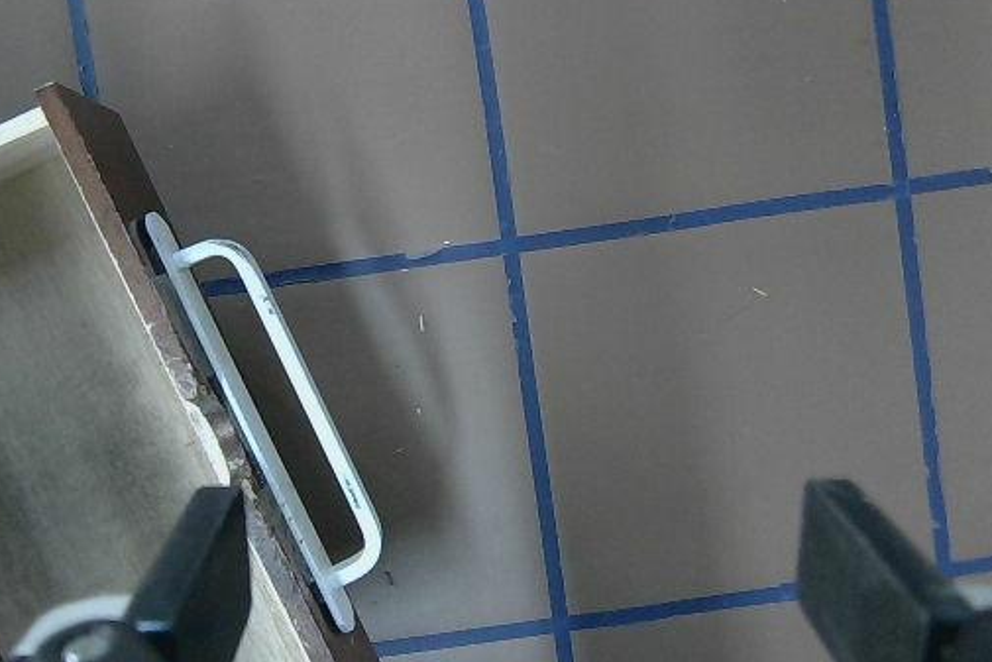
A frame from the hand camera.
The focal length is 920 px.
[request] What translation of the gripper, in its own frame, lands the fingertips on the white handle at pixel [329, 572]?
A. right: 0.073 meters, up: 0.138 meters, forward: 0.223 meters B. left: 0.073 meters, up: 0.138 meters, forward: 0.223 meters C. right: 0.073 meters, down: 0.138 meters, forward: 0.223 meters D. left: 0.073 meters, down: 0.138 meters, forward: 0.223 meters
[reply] D
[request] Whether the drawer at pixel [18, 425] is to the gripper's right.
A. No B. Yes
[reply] A
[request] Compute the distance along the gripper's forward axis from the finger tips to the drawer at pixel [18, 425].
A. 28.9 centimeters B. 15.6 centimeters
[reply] A
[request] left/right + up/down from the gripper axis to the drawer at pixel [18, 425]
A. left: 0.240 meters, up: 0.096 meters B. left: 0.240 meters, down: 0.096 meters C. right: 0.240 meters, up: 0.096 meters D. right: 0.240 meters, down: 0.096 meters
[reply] B
